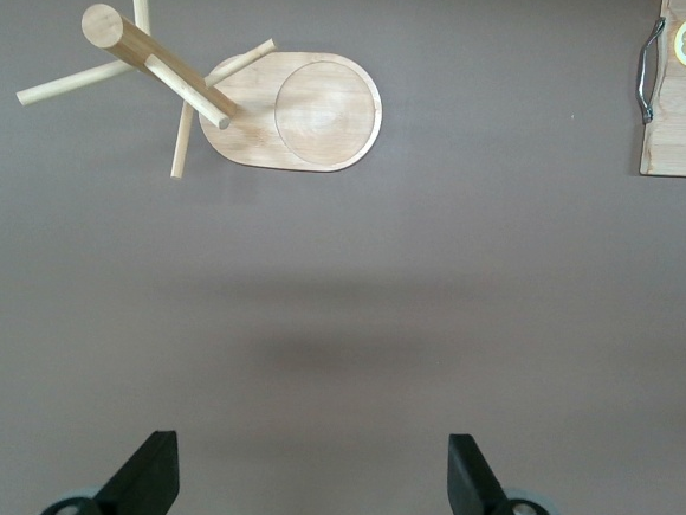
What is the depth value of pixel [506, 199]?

56.9 cm

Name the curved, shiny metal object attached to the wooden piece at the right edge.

It is a metal handle.

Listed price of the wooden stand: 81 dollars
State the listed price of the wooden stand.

81 dollars

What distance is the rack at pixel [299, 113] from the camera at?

55.2 cm

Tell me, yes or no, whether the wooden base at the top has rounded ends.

Yes, the wooden base has rounded ends.

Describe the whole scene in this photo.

A wooden stand with several pegs sticking out of a post rises from a rounded wooden base on a plain grey surface. At the right edge, part of a light wooden object with a metal handle is visible. Two dark gripper fingers reach in from the bottom of the view.

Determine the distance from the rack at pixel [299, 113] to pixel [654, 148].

42.4 cm

